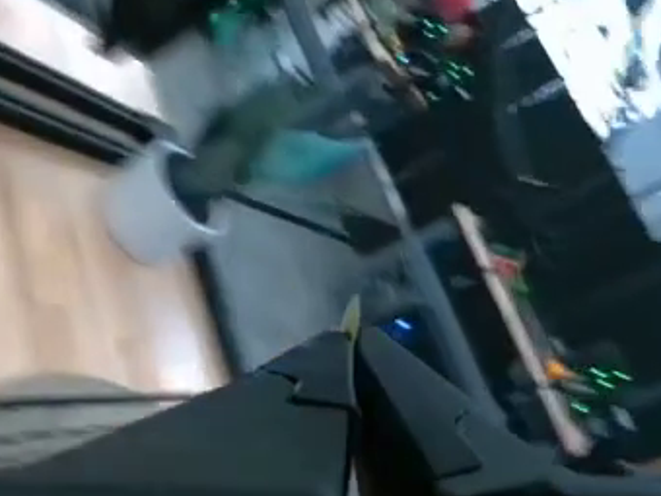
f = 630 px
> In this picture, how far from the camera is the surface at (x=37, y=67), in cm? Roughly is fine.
59 cm
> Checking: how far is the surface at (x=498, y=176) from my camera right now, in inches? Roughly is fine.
146 in
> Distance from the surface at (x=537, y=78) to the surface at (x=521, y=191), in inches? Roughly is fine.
24 in
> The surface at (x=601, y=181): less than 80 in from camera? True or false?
false
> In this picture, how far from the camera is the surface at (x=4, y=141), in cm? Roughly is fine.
54 cm
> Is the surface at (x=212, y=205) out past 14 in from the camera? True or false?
true
